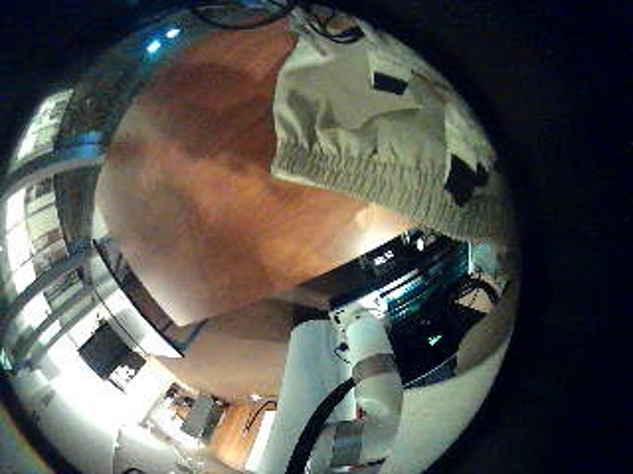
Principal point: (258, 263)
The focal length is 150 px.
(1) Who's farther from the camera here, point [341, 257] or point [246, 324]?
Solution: point [246, 324]
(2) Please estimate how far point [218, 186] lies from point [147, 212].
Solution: about 21.3cm
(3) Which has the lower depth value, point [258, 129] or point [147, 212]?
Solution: point [258, 129]
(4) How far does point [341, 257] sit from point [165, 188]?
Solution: about 36.1cm
